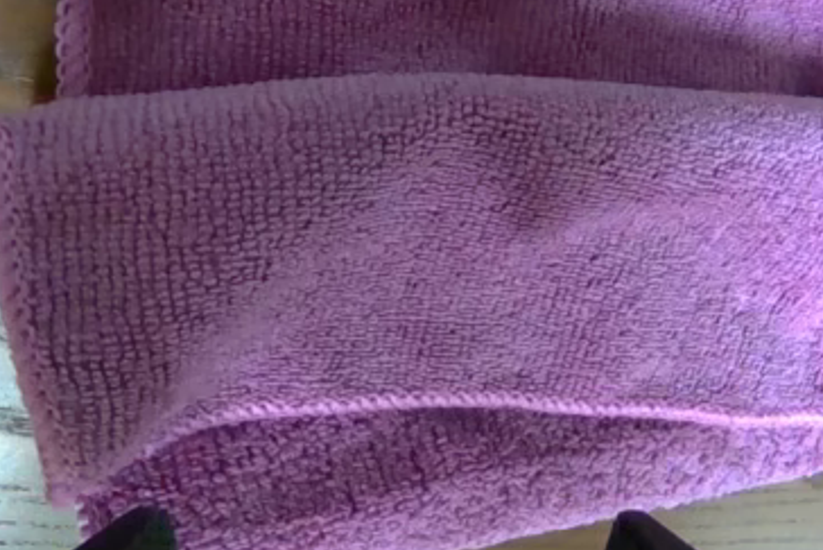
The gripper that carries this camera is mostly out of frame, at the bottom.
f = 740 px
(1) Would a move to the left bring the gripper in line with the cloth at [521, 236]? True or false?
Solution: false
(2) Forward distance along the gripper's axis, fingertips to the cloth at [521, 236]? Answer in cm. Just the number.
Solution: 6
